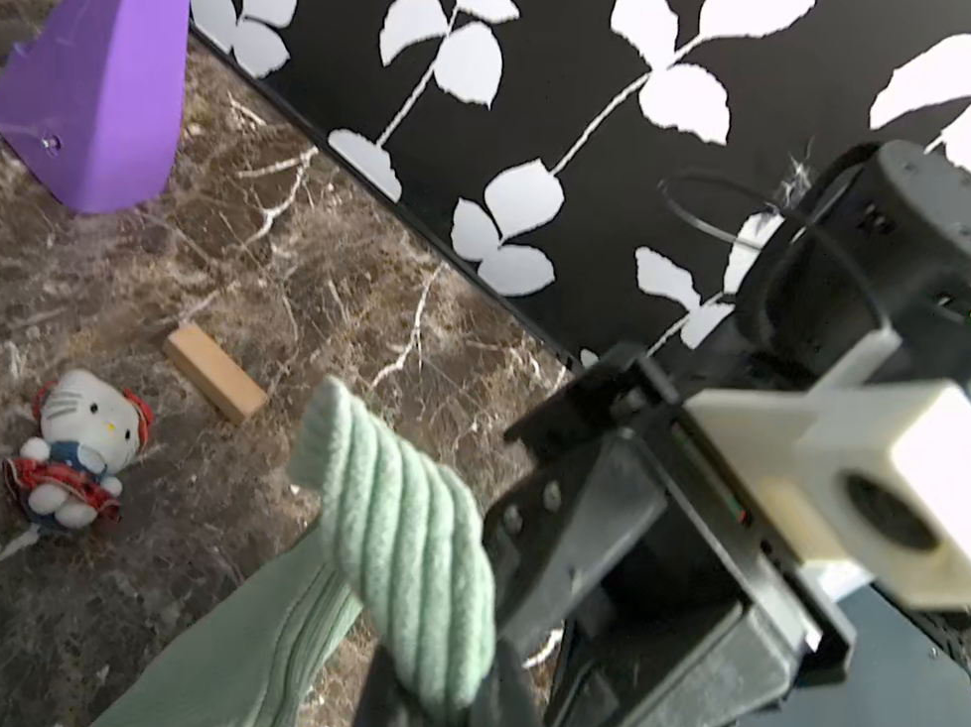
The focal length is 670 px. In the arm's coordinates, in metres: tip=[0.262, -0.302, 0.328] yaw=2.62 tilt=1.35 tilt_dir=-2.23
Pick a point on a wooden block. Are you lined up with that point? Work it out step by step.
Wooden block: pixel (210, 369)
Spot straight below the gripper: below the image
Error right in the image ≈ -0.014 m
Error up in the image ≈ 0.272 m
Image right, in the arm's axes = (cos(yaw), sin(yaw)) = (cos(2.62), sin(2.62)) = (-0.867, 0.498)
Image up, in the arm's axes = (-sin(yaw), cos(yaw)) = (-0.498, -0.867)
Move = error right · image right + error up · image up = -0.014 · (-0.867, 0.498) + 0.272 · (-0.498, -0.867) = (-0.123, -0.243) m
Target = tip + move = (0.262, -0.302) + (-0.123, -0.243) = (0.139, -0.545) m
Length of the move = √((-0.123)² + (-0.243)²) = 0.272 m
Lined up (within 0.02 m)? 0.272 ≥ 0.02, so no
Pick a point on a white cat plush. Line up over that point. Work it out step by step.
White cat plush: pixel (91, 419)
Spot straight below the gripper: below the image
Error right in the image ≈ -0.068 m
Error up in the image ≈ 0.193 m
Image right, in the arm's axes = (cos(yaw), sin(yaw)) = (cos(2.62), sin(2.62)) = (-0.867, 0.498)
Image up, in the arm's axes = (-sin(yaw), cos(yaw)) = (-0.498, -0.867)
Move = error right · image right + error up · image up = -0.068 · (-0.867, 0.498) + 0.193 · (-0.498, -0.867) = (-0.037, -0.201) m
Target = tip + move = (0.262, -0.302) + (-0.037, -0.201) = (0.225, -0.503) m
Length of the move = √((-0.037)² + (-0.201)²) = 0.204 m
Lined up to begin with (within 0.02 m)? 0.204 ≥ 0.02, so no
